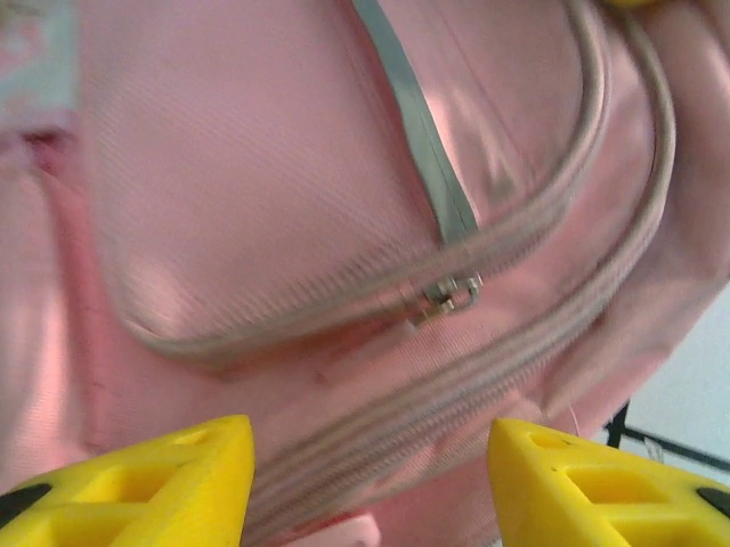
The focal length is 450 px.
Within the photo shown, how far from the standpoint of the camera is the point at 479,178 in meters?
0.107

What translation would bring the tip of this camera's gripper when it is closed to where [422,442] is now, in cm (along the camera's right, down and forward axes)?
(1.4, 1.0, 2.4)

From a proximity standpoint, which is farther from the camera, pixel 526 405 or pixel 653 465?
pixel 526 405

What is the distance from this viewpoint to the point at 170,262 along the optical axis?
0.120 m

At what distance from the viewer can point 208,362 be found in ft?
0.382

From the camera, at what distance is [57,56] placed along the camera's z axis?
190mm

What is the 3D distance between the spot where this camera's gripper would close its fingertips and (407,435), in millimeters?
25

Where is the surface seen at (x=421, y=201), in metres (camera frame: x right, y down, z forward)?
(0.014, -0.018, 0.108)

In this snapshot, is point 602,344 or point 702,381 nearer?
point 602,344

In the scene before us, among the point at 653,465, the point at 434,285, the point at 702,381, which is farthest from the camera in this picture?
the point at 702,381

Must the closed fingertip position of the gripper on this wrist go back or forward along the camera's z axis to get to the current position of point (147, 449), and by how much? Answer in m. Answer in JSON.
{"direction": "back", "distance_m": 0.018}

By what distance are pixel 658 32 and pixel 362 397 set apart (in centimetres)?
13.3

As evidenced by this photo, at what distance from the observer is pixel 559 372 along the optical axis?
12.4 centimetres

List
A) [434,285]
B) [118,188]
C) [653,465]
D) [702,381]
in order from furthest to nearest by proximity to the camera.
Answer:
[702,381]
[118,188]
[434,285]
[653,465]

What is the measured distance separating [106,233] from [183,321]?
3.8 centimetres

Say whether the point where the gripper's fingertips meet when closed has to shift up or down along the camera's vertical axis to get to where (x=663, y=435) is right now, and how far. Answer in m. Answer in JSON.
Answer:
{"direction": "down", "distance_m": 0.021}

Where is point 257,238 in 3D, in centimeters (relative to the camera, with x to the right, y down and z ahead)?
(-2.7, -1.0, 11.6)

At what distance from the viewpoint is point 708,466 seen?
14.6 cm

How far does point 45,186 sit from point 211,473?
0.402 feet

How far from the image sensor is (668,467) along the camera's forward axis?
7.1 centimetres

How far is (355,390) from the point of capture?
0.118 meters

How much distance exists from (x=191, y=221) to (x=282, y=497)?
0.077m

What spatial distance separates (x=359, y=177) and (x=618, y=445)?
0.130 meters

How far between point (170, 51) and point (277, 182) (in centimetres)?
6.7

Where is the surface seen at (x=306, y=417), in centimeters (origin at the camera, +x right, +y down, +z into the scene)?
(-1.5, 3.7, 11.9)

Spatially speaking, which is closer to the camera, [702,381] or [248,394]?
[248,394]

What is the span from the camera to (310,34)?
0.131 m
